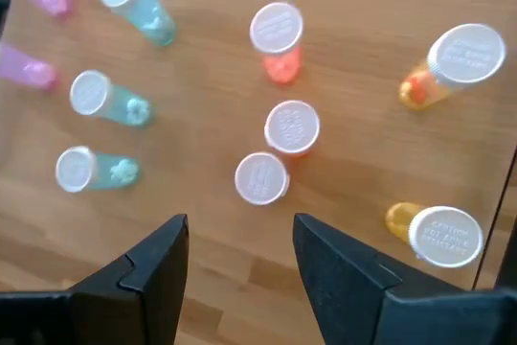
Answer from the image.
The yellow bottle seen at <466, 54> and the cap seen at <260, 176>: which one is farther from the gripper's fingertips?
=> the yellow bottle
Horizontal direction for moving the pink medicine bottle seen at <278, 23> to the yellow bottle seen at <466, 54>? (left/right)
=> right
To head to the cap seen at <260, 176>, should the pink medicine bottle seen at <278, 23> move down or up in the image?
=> down
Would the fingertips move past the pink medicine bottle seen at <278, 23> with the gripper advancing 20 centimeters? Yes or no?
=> yes
